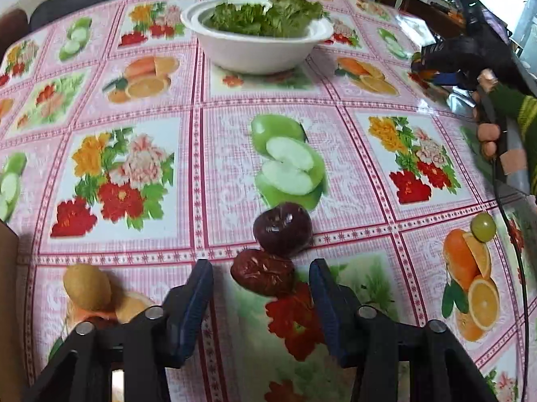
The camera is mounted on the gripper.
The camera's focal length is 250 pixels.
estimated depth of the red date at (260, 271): 11.2 cm
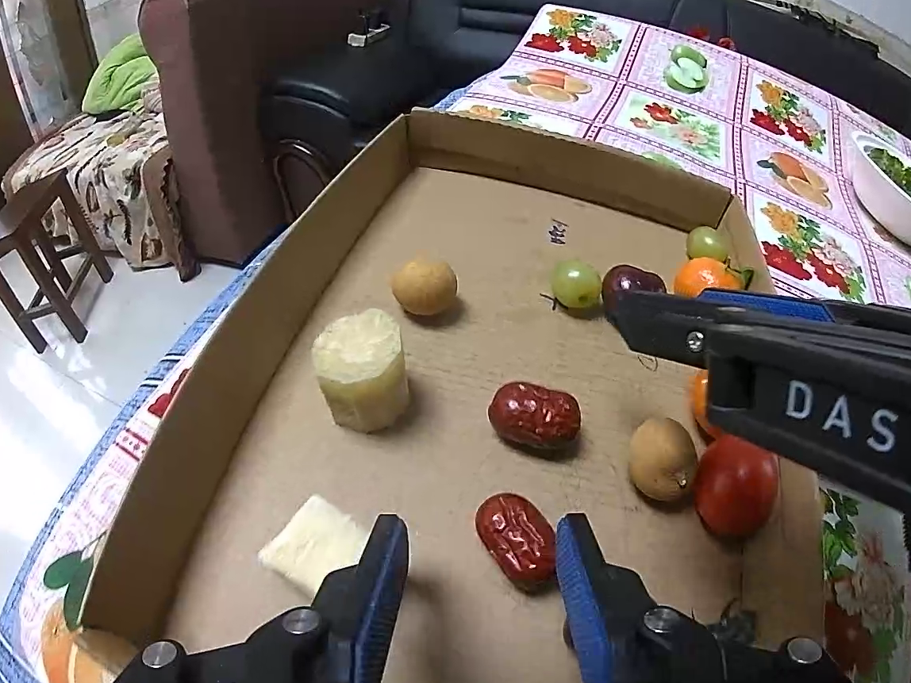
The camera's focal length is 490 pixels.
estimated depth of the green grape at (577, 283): 20.3 cm
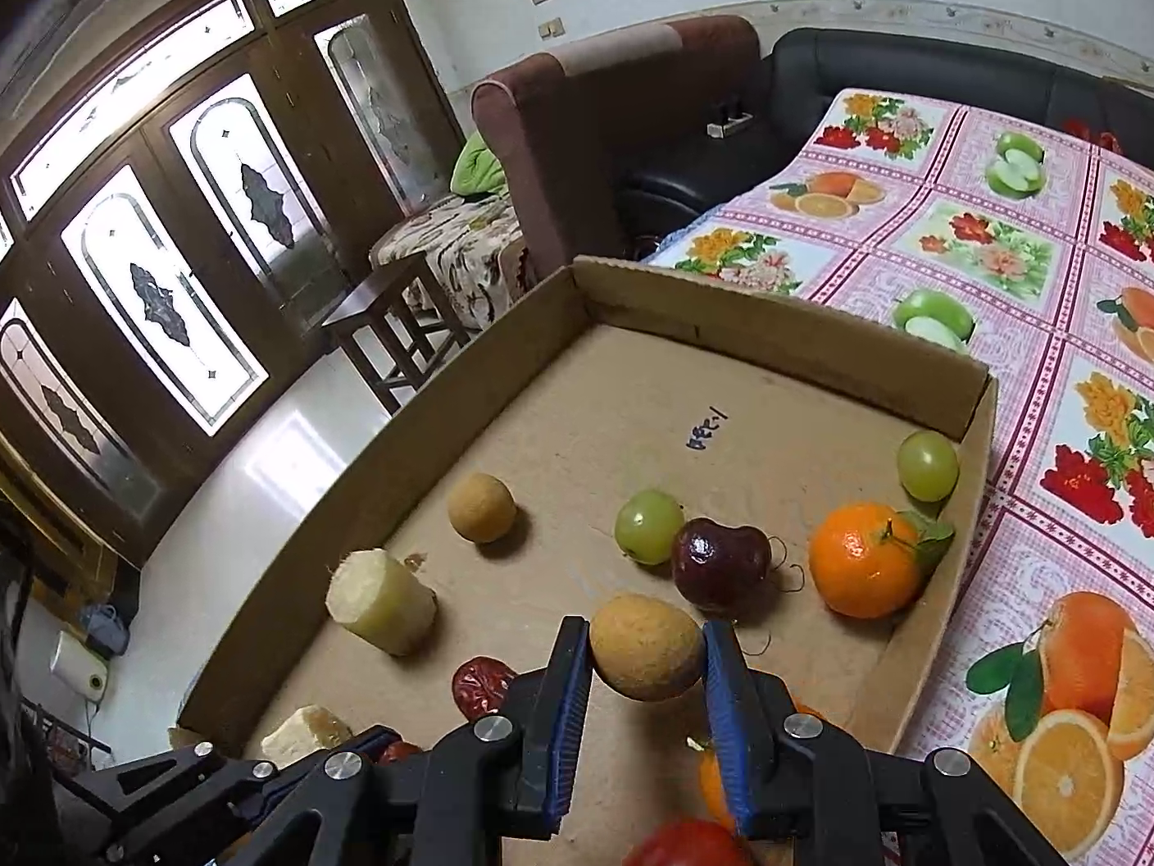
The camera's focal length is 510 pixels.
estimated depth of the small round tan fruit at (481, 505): 17.5 cm
